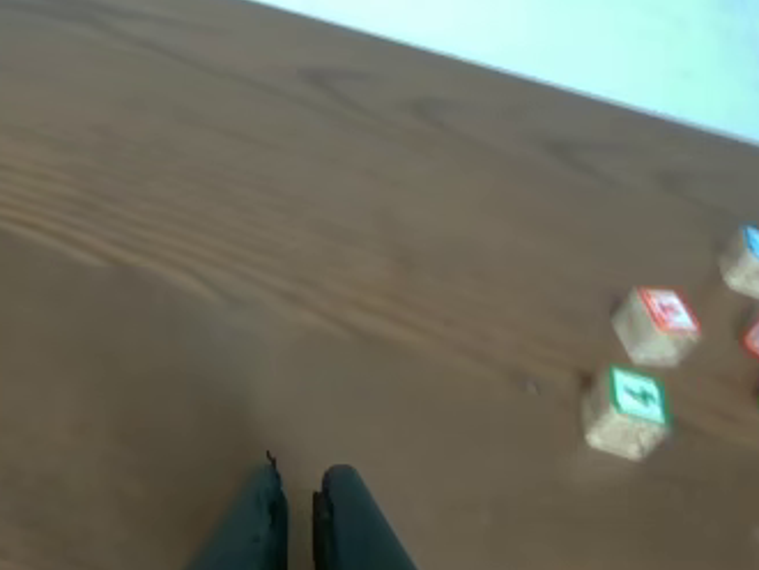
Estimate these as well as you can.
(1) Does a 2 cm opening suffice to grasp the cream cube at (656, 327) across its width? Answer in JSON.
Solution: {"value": false}
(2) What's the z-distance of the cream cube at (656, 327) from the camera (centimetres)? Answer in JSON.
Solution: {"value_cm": 41.4}
